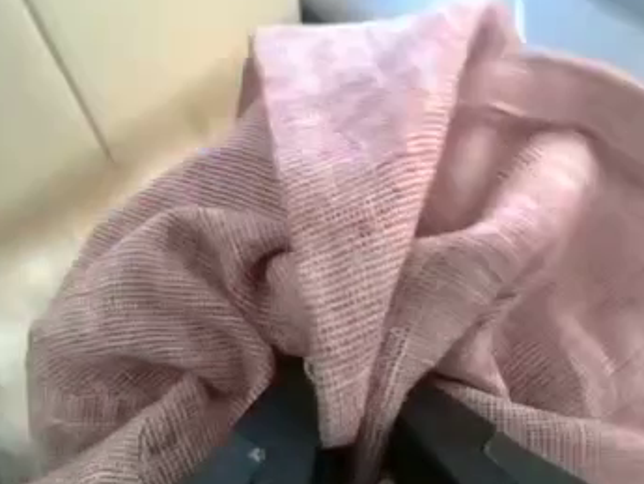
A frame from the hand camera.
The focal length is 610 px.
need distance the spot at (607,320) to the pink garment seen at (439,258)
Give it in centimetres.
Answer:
roughly 5.2 centimetres
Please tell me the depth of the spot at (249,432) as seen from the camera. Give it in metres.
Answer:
I'd say 0.073 metres.
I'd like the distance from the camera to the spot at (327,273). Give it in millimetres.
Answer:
Looks like 86 millimetres.
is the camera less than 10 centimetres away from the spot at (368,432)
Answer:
yep
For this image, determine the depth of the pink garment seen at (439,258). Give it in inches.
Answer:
I'd say 3.7 inches.
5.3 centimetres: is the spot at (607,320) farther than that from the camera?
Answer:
yep
